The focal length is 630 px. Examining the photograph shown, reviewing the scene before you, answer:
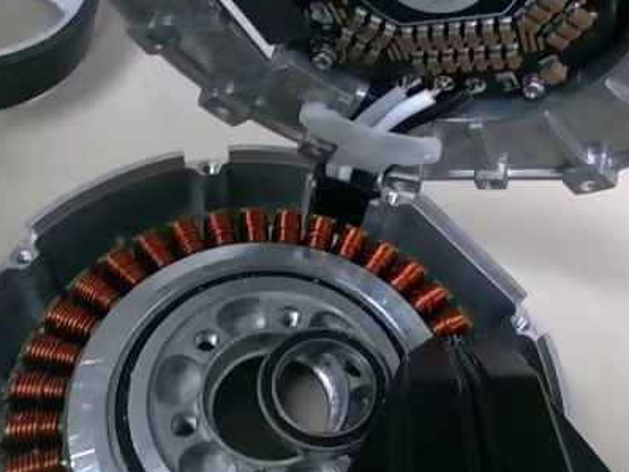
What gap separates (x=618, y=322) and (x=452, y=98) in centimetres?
7.3

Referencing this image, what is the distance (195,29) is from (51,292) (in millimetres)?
51

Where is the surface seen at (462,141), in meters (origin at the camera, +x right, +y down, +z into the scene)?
(0.025, -0.016, 0.104)

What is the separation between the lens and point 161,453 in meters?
0.095

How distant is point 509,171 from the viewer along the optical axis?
0.106 metres

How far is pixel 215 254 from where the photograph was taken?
0.375 ft

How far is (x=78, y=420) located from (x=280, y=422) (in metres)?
0.030

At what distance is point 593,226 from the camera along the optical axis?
150 mm

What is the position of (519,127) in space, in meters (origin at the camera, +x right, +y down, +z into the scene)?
(0.032, -0.017, 0.096)

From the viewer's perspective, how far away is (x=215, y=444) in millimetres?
96

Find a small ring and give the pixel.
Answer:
[324,390]

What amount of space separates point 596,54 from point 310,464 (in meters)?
0.074

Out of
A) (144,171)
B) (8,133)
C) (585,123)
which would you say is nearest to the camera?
(585,123)

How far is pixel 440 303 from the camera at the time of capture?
0.368 feet

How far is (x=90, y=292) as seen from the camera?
0.109m

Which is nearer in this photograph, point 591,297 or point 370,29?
point 370,29

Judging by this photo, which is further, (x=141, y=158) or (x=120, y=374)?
(x=141, y=158)

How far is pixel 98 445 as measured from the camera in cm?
9.4
